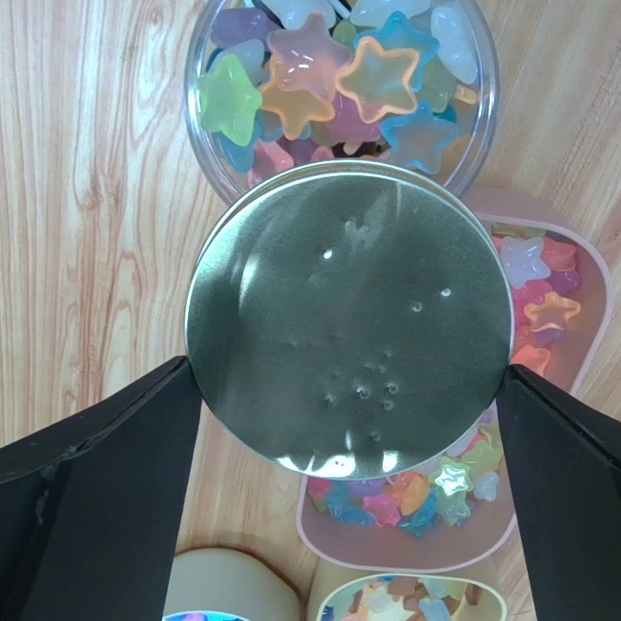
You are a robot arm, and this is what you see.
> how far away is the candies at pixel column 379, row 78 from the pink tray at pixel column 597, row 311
The distance of the pink tray from the candies is about 5.2 inches.
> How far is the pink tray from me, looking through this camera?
The pink tray is at a depth of 8.6 inches.
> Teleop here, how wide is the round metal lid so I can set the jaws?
Edge to edge, the round metal lid spans 3.0 inches.
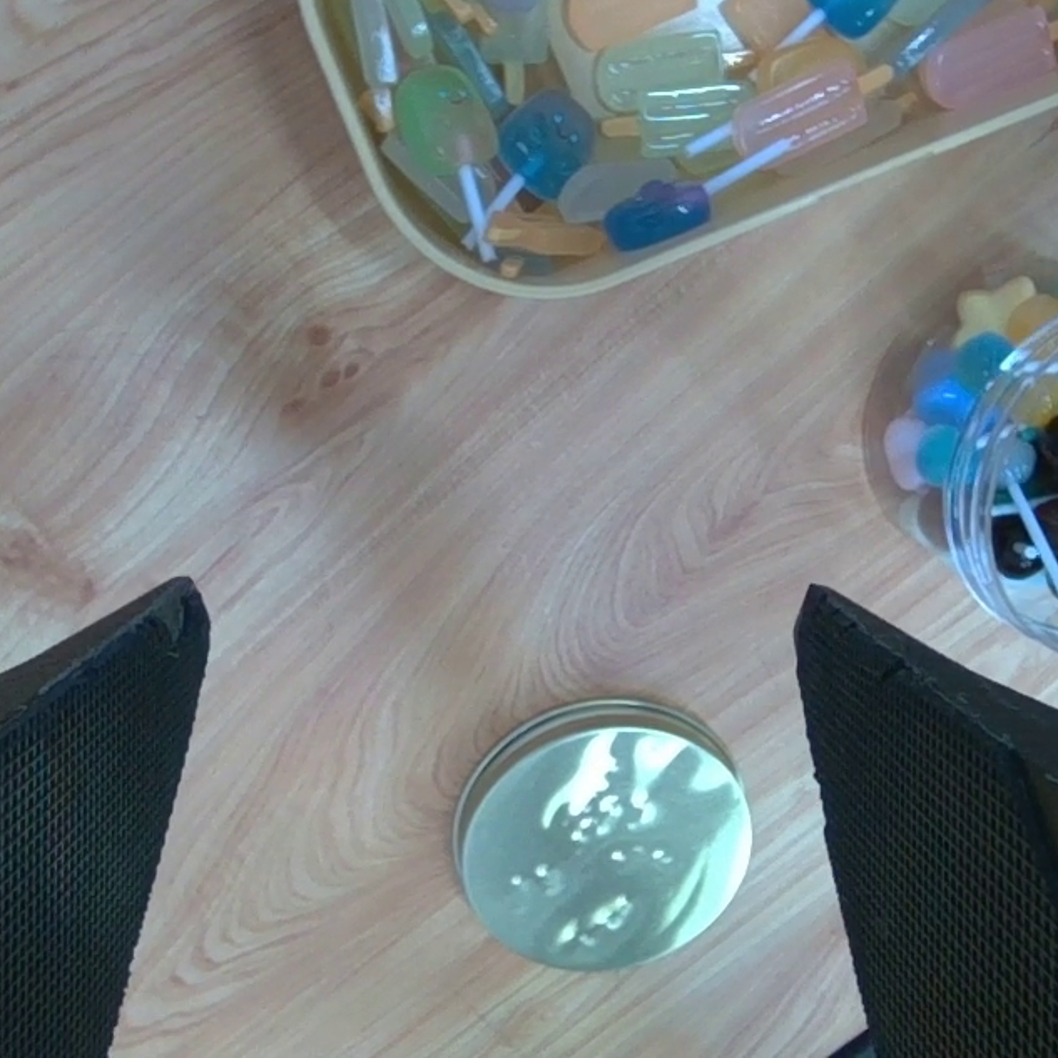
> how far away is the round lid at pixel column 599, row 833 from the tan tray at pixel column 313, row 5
The distance of the tan tray from the round lid is about 8.7 inches.
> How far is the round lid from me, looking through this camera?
The round lid is at a depth of 11.9 inches.
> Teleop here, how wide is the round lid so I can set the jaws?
Edge to edge, the round lid spans 3.3 inches.
